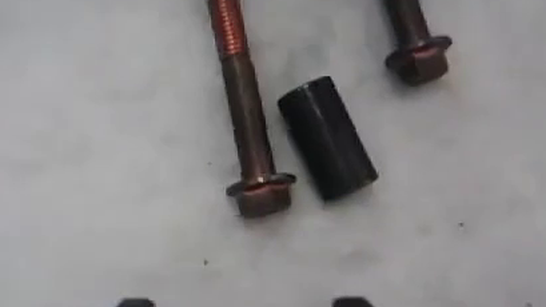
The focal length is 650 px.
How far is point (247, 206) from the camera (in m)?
0.19
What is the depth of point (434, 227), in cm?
20.3
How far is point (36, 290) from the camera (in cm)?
18.5
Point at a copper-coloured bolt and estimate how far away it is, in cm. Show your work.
Location: (263, 190)
Edge pixels: (209, 15), (269, 212)
Size in the image = √((269 − 209)² + (212 − 15)²) = 206 px
Real size ≈ 6.3 cm
Distance from the camera = focal length × real size / size in the image = 650 × 6.3 / 206 = 19.9 cm
